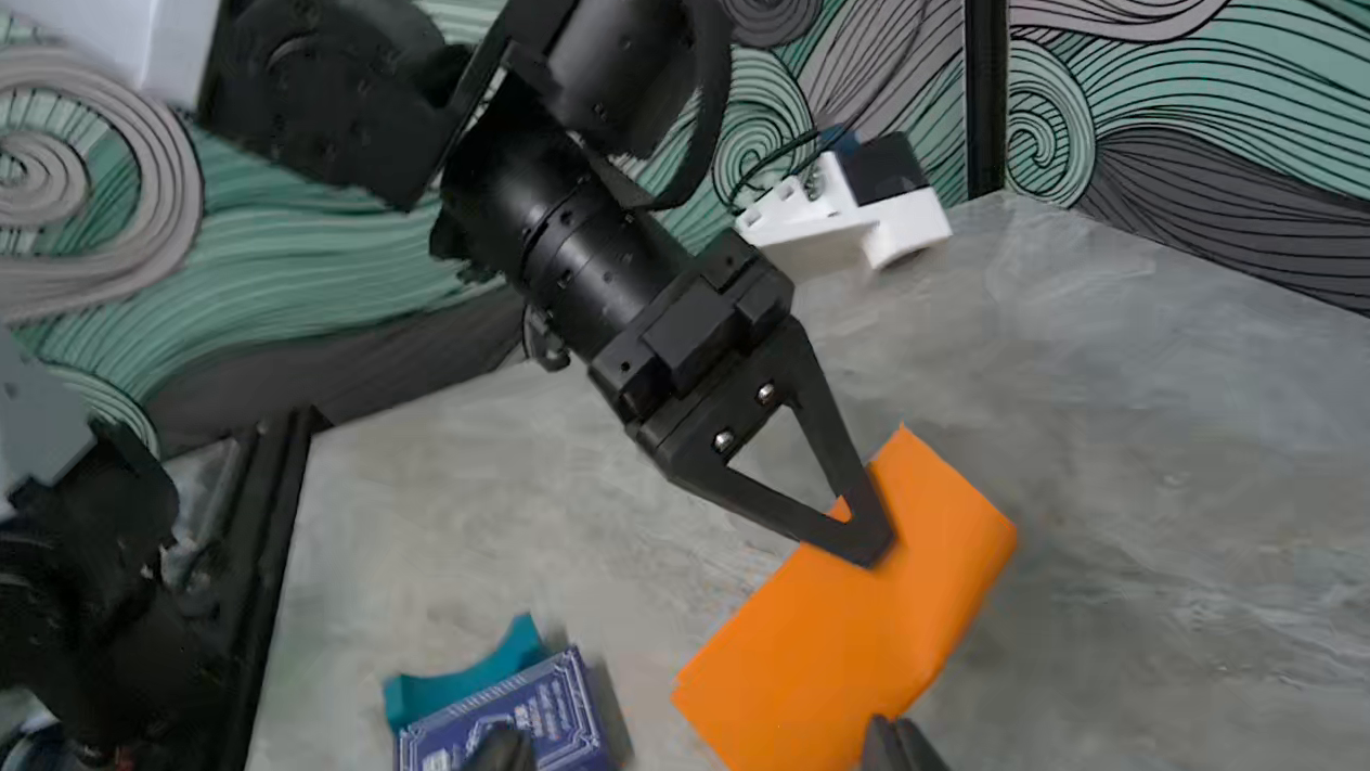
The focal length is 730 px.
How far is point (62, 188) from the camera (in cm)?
55.6
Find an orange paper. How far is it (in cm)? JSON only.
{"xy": [839, 643], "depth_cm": 23.4}
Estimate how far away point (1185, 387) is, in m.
0.45
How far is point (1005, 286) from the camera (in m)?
0.60
